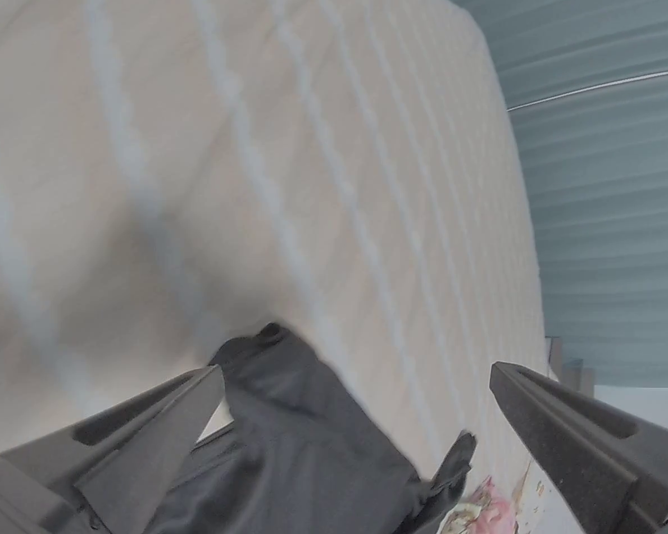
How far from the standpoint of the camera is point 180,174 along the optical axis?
6.00 inches

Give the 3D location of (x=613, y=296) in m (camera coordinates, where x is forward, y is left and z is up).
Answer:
(1.117, -1.418, -0.199)

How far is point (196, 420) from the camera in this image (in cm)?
8.7

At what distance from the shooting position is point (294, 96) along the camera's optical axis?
0.683ft

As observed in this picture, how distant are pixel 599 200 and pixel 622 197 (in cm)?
10.6

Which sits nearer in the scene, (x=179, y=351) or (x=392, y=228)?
(x=179, y=351)

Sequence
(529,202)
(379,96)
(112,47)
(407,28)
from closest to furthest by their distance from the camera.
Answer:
(112,47) → (379,96) → (407,28) → (529,202)

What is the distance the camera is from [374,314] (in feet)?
0.889

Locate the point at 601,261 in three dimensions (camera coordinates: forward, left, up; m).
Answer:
(1.087, -1.293, -0.013)

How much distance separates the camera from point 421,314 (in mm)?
331

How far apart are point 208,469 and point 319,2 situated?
15.83 inches

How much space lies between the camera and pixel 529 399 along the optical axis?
2.67 inches

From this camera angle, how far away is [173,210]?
0.494 feet

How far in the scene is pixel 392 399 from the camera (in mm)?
290

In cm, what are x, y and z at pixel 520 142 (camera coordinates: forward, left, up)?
(109.4, -84.9, 55.1)

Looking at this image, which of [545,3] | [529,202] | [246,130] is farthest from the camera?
[529,202]

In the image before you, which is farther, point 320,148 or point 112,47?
point 320,148

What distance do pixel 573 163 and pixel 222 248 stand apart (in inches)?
56.86

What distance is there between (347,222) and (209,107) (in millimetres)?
140

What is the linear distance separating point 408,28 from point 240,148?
1.267 feet

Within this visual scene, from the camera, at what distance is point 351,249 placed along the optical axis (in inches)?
9.86

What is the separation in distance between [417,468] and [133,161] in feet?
1.365

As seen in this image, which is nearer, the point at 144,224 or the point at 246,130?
the point at 144,224
